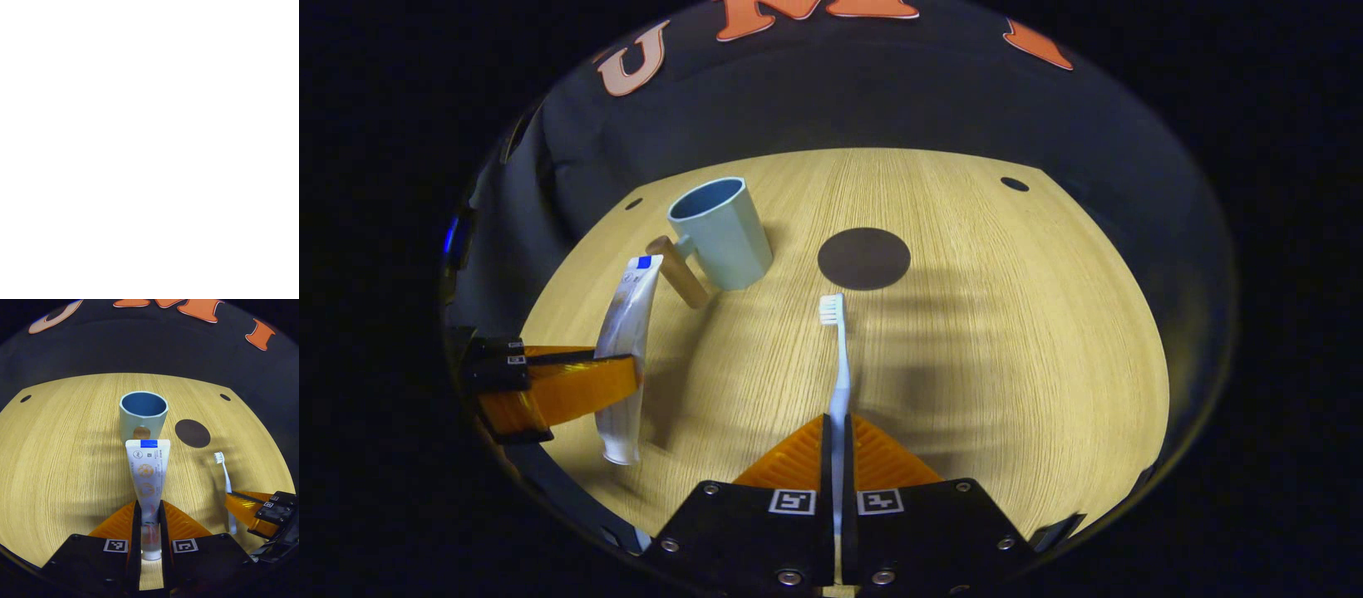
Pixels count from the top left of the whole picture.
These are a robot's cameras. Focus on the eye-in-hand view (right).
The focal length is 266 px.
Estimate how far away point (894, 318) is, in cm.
20.3
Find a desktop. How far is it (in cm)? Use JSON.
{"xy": [1005, 348], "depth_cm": 17.3}
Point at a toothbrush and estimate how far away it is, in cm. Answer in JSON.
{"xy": [842, 374], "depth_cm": 15.7}
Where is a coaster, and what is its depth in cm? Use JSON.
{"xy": [864, 258], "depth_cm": 24.4}
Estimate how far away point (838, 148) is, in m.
0.469
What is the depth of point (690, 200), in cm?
19.7
